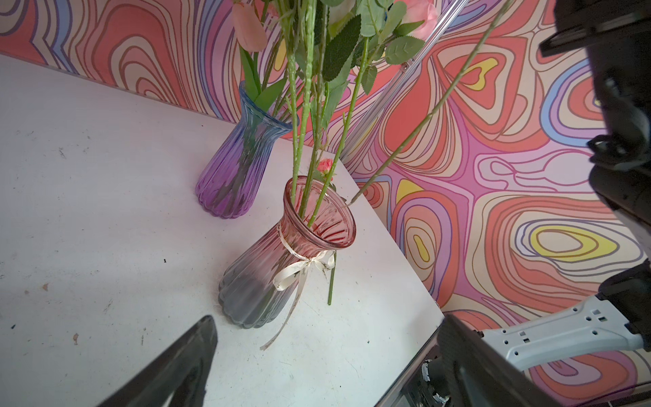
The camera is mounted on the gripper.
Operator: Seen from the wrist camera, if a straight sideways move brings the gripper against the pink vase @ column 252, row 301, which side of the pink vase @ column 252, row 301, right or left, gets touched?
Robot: right
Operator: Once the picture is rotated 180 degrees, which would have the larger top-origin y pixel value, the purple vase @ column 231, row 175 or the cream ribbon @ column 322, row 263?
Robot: the purple vase
